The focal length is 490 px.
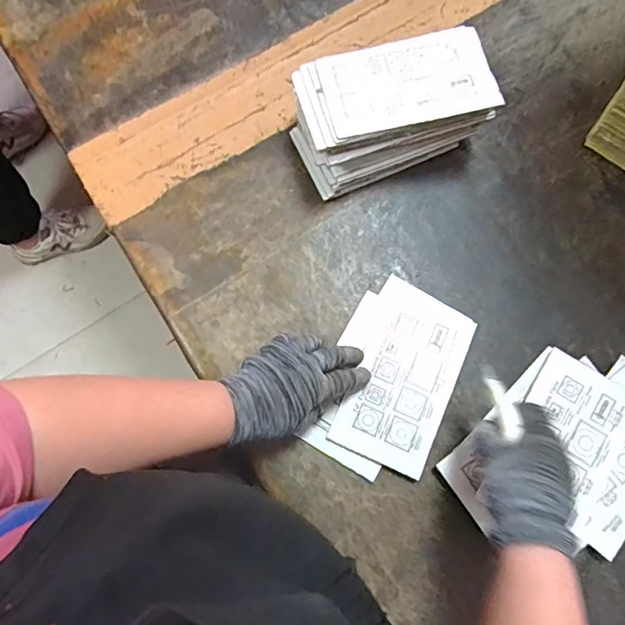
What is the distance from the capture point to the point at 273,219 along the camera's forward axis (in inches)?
21.04

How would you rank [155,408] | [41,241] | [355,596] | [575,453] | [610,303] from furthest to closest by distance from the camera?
[41,241], [610,303], [575,453], [155,408], [355,596]

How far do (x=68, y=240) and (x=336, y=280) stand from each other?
1022 mm

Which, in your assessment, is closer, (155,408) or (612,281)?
(155,408)

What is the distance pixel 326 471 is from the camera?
1.540 feet

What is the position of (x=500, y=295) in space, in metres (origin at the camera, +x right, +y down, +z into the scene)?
(0.198, -0.018, 0.511)

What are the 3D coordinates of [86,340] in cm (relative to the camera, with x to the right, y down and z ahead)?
(-61.1, 7.6, 131.4)

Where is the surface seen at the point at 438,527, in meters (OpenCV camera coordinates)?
(0.118, 0.201, 0.454)

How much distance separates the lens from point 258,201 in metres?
0.539

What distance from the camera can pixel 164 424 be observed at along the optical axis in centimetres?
35.2

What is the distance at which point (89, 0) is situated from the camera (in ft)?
1.990

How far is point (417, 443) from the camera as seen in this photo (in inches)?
18.27

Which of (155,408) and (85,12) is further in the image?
(85,12)

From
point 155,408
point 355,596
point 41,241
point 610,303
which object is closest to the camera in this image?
point 355,596

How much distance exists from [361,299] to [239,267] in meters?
0.135

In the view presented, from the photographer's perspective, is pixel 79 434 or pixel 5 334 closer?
pixel 79 434

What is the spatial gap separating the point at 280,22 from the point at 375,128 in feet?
0.813

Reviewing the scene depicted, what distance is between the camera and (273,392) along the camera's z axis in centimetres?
40.4

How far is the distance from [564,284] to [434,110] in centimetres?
22.9

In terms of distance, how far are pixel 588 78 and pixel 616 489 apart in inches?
18.01

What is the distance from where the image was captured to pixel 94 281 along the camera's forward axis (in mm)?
1322

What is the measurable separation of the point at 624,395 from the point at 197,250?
0.449 metres

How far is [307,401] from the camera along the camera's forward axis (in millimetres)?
414
